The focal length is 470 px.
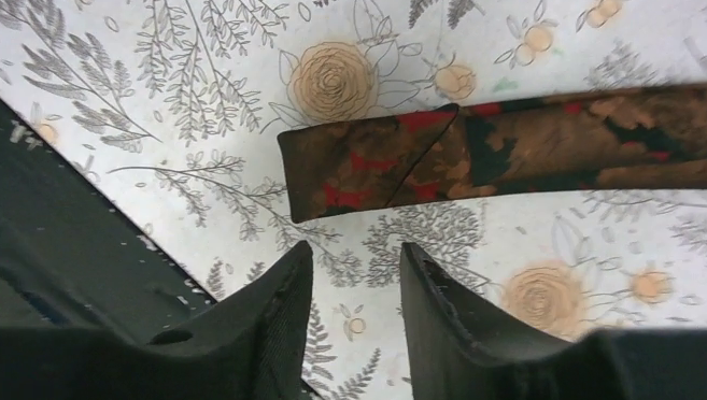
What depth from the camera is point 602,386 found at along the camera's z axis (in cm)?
3.4

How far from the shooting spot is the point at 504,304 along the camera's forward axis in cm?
22.7

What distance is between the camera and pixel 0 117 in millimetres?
218

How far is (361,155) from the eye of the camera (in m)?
0.18

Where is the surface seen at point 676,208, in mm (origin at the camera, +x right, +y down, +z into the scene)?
(157, 4, 223)

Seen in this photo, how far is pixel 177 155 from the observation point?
22.0 cm

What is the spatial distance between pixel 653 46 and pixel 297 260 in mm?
202

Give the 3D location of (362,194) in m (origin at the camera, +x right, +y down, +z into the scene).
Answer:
(0.003, -0.002, 0.179)

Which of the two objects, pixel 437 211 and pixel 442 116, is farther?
pixel 437 211

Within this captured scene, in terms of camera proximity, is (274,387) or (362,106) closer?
(274,387)

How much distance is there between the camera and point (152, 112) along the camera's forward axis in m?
0.22

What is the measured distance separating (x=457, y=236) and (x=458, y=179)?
5.7cm

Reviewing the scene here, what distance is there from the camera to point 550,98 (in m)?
0.21

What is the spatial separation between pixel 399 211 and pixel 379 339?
0.209 ft

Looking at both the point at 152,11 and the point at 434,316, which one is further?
the point at 152,11

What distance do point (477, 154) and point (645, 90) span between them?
85 mm

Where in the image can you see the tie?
(546, 143)

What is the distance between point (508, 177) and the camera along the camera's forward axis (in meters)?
0.21
